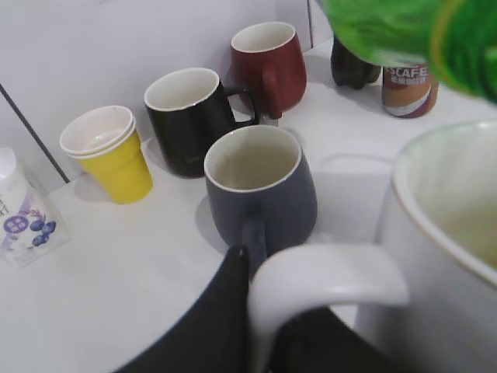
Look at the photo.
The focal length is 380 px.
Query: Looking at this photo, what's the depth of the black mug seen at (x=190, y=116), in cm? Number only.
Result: 37.3
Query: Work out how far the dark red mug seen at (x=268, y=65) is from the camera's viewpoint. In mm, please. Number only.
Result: 430
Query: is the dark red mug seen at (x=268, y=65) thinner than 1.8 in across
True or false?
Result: false
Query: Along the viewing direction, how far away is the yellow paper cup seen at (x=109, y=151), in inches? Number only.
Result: 13.9
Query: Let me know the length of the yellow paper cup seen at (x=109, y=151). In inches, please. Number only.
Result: 3.9
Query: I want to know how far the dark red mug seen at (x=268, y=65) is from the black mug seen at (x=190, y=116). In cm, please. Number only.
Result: 11.7
